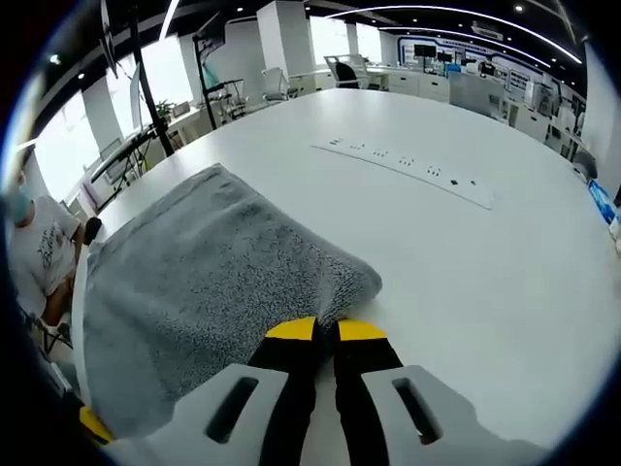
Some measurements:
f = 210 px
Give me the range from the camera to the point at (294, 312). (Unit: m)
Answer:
The point at (294, 312) appears at a camera distance of 0.121 metres.
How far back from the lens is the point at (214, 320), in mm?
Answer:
Measured from the camera, the point at (214, 320) is 125 millimetres away.
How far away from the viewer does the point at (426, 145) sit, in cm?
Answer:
Relative to the camera, the point at (426, 145) sits at a depth of 29.6 centimetres.
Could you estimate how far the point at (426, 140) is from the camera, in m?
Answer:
Looking through the camera, the point at (426, 140) is about 0.312 metres away.
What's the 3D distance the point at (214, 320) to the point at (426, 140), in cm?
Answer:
The direct distance between the point at (214, 320) and the point at (426, 140) works out to 39.8 centimetres.
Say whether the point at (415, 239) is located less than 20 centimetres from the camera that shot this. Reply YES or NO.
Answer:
YES
